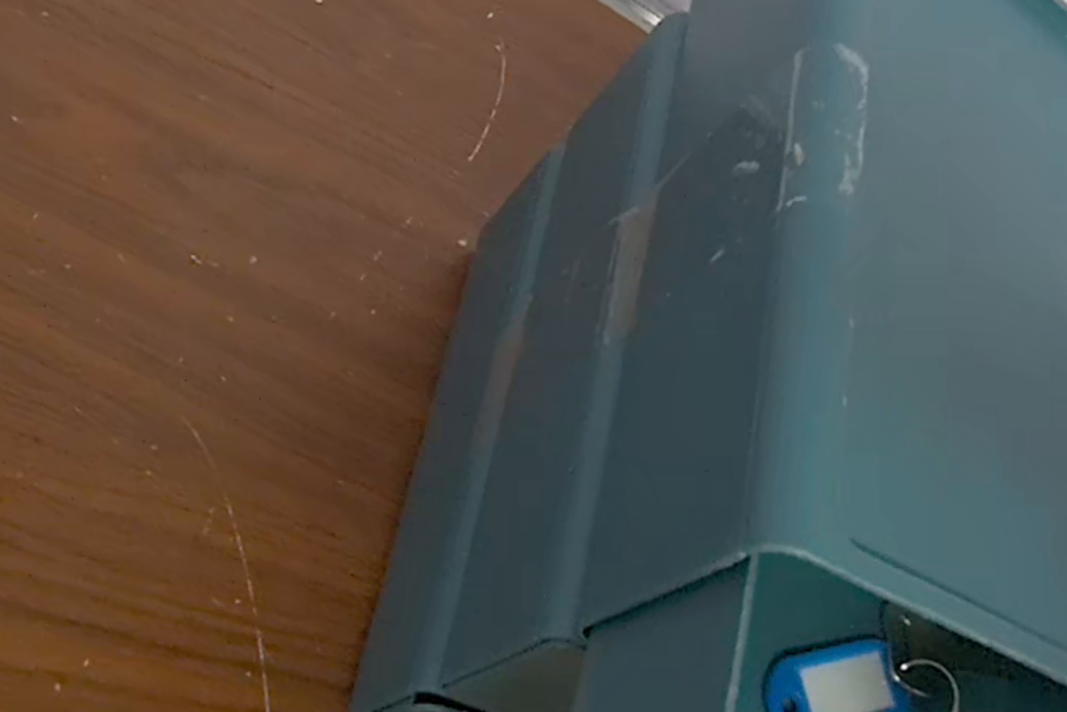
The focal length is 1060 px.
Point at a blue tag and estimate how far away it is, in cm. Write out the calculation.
Location: (832, 693)
Endpoints: (767, 710), (899, 680)
Size in pixels = √((899 - 767)² + (710 - 680)²) = 135 px
True size ≈ 3.7 cm
Depth = focal length · true size / size in pixels = 1060 · 3.7 / 135 = 29.1 cm
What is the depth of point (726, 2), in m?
0.301
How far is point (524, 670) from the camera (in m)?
0.266
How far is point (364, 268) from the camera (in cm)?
42.7
